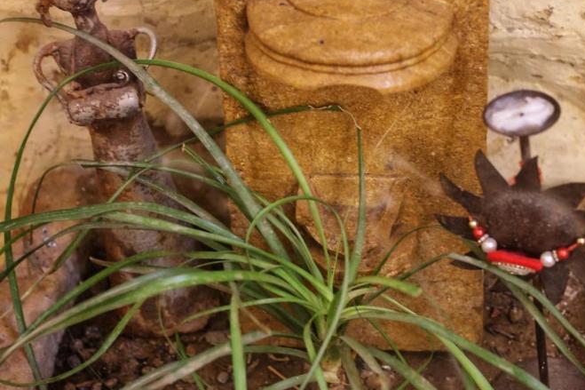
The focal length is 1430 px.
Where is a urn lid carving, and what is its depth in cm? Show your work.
Location: (349, 24)
Opposite edges: (248, 15), (455, 36)
Span in pixels = √((455 − 248)² + (36 − 15)²) = 208 px
Actual span ≈ 15.3 cm
Distance from the camera = focal length × actual span ÷ span in pixels = 1430 × 15.3 ÷ 208 = 105.2 cm
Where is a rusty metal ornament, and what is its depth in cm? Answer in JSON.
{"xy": [113, 124], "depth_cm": 117.5}
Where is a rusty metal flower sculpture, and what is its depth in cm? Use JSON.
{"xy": [539, 259], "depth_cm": 105.3}
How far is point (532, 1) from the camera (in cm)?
124.1
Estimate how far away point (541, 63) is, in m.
1.293
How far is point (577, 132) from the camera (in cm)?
134.3
